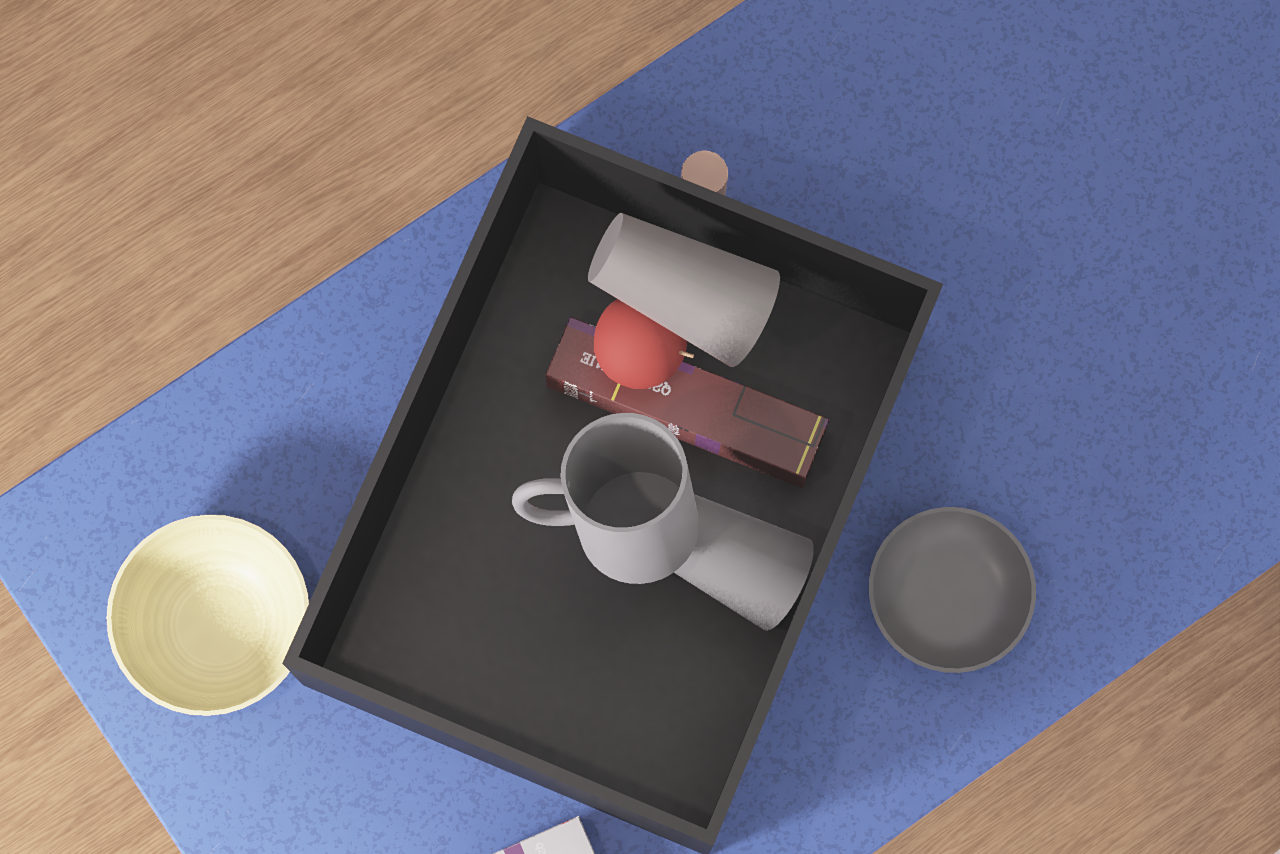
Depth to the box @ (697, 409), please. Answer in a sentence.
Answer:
It's 1.89 m away.
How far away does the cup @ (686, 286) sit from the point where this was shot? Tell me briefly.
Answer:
About 1.79 m from the camera.
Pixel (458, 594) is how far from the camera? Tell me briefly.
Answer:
Around 1.90 m.
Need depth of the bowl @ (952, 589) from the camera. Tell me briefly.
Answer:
Roughly 1.90 m from the viewpoint.
